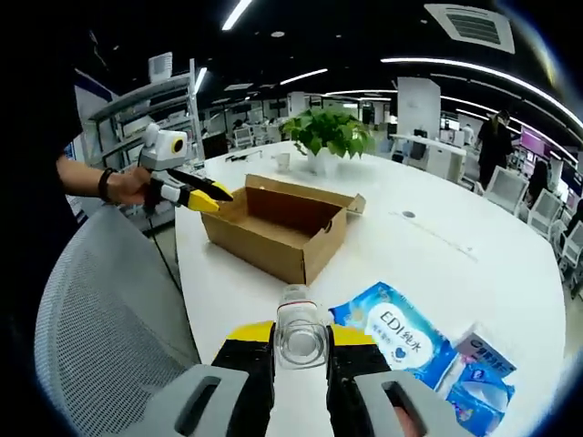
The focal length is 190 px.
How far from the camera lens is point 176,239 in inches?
18.51

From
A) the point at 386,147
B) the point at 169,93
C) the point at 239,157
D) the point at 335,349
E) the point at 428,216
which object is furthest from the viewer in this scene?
the point at 386,147

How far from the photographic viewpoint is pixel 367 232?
1.458ft

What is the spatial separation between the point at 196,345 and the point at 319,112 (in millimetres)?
778

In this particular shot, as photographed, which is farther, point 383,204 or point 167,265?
point 383,204

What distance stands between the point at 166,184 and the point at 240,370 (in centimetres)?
27.3

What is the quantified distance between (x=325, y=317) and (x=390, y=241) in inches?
9.57

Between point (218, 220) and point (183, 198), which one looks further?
point (218, 220)

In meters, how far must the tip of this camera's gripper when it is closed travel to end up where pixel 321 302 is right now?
0.175

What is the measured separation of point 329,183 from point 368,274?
1.550 ft

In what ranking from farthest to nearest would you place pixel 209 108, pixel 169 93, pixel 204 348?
pixel 209 108
pixel 169 93
pixel 204 348

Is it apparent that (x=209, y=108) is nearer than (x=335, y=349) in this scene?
No

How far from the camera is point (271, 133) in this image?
5.350 metres

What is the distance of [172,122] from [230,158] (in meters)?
1.913

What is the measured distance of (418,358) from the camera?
0.540 feet

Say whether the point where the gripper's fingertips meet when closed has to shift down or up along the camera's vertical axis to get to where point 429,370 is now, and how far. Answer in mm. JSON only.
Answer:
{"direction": "down", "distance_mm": 105}

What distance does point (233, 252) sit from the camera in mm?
400

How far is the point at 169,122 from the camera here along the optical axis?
2.170 m

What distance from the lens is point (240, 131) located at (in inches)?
169.91

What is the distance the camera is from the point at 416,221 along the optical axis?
0.471 metres

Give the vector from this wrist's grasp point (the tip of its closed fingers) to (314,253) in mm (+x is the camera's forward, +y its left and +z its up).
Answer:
(174, -11, 25)

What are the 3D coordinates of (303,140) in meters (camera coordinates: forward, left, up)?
(0.718, -0.013, 0.380)

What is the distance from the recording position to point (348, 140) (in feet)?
2.226

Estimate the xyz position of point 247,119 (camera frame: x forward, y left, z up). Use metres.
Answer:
(5.370, 1.750, 3.775)

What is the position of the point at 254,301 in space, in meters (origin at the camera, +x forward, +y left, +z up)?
(0.301, 0.076, -0.112)

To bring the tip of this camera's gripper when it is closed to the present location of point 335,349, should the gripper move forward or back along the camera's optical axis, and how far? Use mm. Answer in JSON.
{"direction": "back", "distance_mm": 53}

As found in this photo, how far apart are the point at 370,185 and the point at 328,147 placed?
219mm
